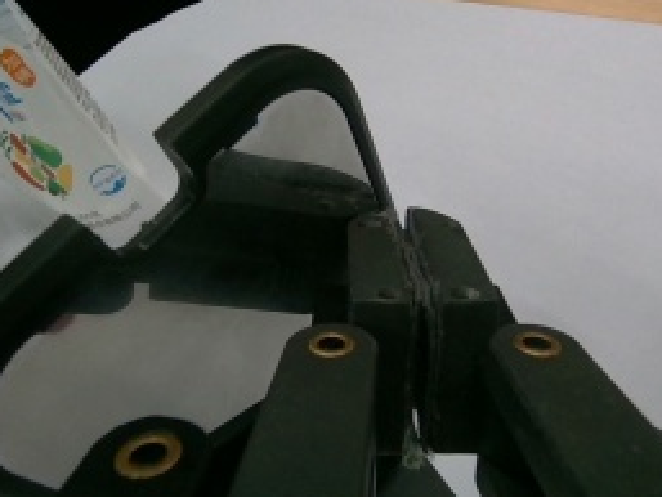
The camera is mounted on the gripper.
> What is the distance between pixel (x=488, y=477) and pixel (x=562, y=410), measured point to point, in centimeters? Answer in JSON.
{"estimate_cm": 2.2}
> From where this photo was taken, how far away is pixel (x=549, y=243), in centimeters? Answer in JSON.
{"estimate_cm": 23.1}
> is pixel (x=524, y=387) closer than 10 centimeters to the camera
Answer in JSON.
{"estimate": true}
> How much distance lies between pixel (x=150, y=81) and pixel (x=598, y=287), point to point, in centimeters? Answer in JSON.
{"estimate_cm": 39.0}
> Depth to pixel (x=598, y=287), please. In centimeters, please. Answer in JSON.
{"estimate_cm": 21.0}
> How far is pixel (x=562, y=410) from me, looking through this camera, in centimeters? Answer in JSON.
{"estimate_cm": 6.0}
